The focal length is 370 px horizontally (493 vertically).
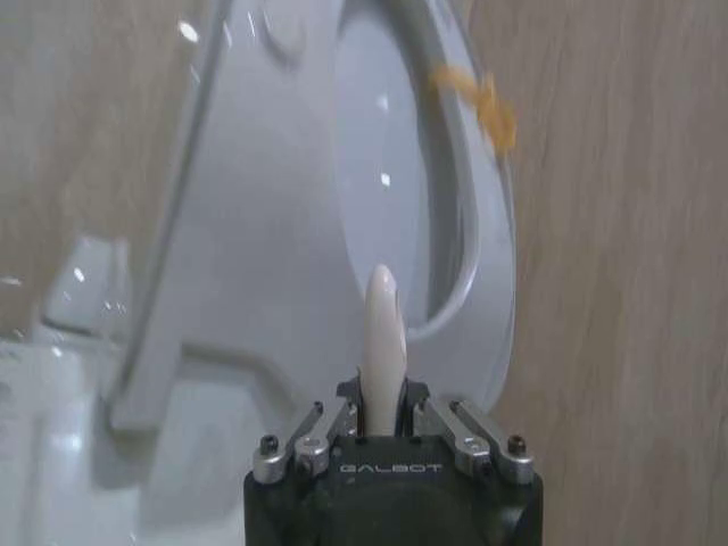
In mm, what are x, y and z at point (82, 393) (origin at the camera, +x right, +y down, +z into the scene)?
(-190, 58, 244)

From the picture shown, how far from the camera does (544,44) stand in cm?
81.0

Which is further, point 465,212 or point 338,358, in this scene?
point 465,212

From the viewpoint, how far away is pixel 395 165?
424 mm

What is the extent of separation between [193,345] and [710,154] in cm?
74.7

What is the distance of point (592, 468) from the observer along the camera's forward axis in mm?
580

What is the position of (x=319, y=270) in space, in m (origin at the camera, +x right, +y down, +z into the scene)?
(-0.033, -0.004, 0.257)

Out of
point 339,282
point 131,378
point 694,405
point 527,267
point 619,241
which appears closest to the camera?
point 131,378

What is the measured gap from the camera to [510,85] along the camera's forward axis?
0.851 meters

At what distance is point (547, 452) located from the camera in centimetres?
63.0

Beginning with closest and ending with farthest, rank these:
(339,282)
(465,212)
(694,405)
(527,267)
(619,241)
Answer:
(339,282) < (465,212) < (694,405) < (619,241) < (527,267)

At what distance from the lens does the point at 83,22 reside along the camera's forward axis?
16.34 inches

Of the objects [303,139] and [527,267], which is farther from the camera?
[527,267]

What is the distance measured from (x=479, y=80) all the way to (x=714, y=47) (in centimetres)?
44.2

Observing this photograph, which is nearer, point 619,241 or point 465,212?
point 465,212

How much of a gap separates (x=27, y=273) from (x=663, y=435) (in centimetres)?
82.8

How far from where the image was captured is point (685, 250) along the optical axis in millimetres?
557

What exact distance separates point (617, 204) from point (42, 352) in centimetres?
78.8

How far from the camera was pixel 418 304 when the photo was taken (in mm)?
430

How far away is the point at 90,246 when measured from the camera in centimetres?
34.4

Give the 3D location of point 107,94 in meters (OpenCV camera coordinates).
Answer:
(-0.307, -0.163, 0.433)

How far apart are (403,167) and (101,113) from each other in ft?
1.175

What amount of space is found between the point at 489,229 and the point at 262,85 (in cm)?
28.4
